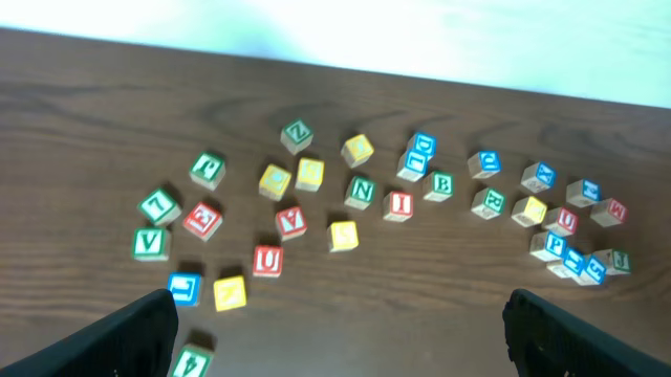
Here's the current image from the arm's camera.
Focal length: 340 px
Q: Before I do anything, I need to know how wide the yellow block at (229,287) is. Report lengths in centimetres.
A: I'd put it at 3.1 centimeters.
Q: How far off is the yellow block at (229,287) from whoever took this picture? Report lengths in centimetres.
A: Roughly 35.8 centimeters from the viewpoint.
Q: Can you tell how far the green cube at (152,237) is from the camera? Report lengths in centimetres.
A: Around 35.8 centimeters.
